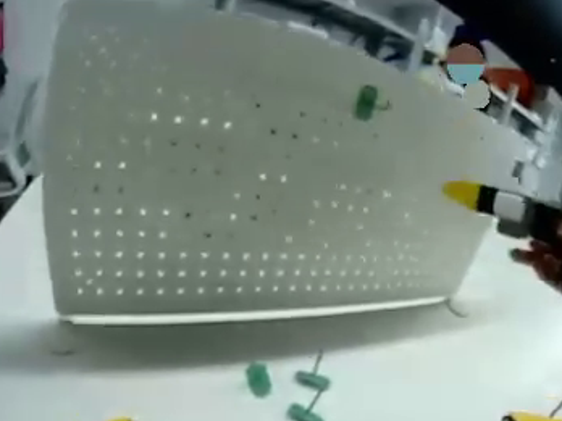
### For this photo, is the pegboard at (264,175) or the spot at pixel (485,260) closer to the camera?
The pegboard at (264,175)

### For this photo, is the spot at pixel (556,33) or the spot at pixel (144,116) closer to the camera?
The spot at pixel (144,116)

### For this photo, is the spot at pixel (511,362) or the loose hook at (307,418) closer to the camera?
The loose hook at (307,418)

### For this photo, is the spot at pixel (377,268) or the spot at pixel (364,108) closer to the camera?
The spot at pixel (364,108)

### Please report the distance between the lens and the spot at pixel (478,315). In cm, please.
61.2 centimeters

